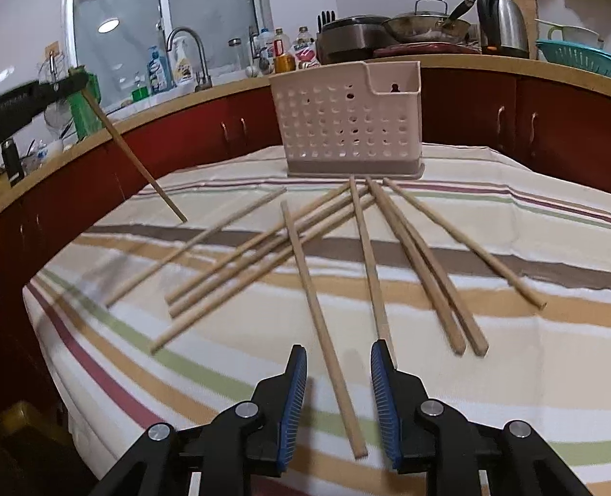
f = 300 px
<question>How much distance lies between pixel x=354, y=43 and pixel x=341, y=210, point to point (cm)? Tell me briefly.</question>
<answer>roughly 103.3 cm</answer>
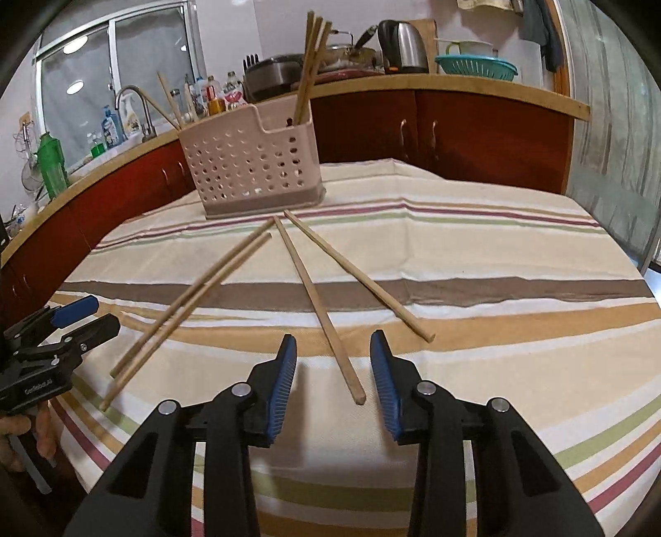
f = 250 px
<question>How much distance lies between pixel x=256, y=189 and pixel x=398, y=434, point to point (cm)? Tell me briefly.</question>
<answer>roughly 31.6 cm</answer>
